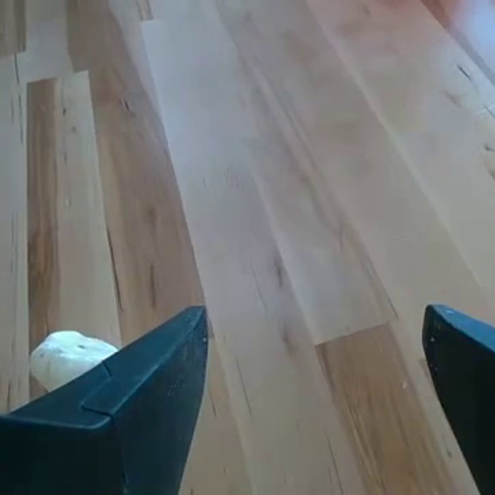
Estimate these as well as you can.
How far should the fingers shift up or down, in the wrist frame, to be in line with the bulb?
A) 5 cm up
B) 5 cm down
B)
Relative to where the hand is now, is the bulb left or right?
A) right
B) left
B)
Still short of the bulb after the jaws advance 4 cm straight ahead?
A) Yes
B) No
A)
